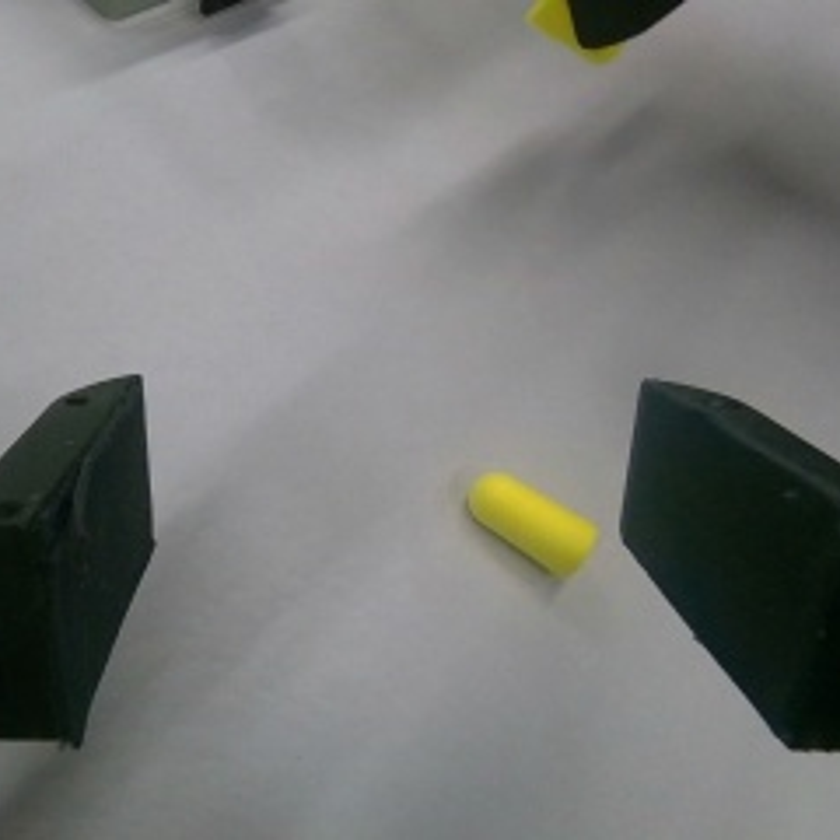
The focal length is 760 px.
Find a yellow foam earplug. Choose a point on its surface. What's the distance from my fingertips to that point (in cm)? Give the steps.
Where the fingertips would meet: pixel (379, 433), depth ≈ 11.2 cm
Yellow foam earplug: pixel (526, 516), depth ≈ 14.8 cm
Forward = object depth − fingertip depth = 14.8 − 11.2 = 3.6 cm
Right of the fingertips ≈ 3.2 cm
Down from the fingertips ≈ 1.7 cm
Distance = √(forward² + right² + down²) = √(3.6² + 3.2² + 1.7²) = 5.1 cm
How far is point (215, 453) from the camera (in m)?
0.144
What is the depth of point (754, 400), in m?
0.202
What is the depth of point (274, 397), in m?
0.154
